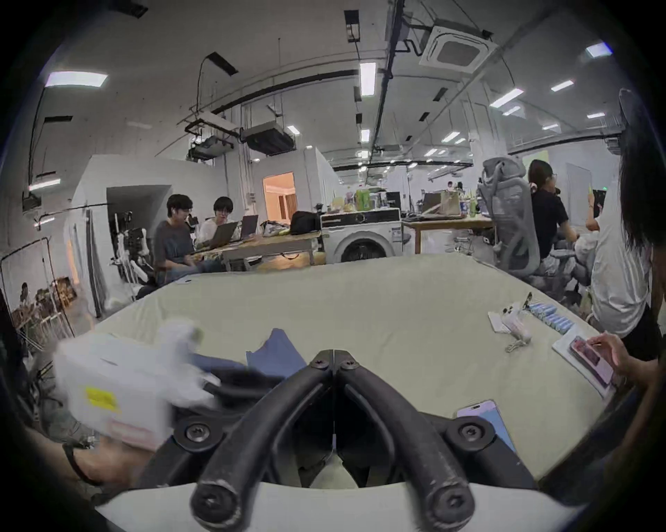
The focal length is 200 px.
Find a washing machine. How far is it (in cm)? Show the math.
Location: (361, 235)
Endpoints: (322, 239), (402, 231)
Apparent span = √((402 - 322)² + (239 - 231)²) = 80 px
Physical span ≈ 59.0 cm
Distance from the camera = focal length · physical span / apparent span = 200 · 59.0 / 80 = 147.5 cm
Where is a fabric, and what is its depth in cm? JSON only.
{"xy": [172, 242], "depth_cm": 140.2}
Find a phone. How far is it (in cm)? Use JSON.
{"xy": [470, 410], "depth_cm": 19.4}
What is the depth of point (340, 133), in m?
7.146
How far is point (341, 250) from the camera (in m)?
1.473
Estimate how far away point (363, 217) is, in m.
1.375
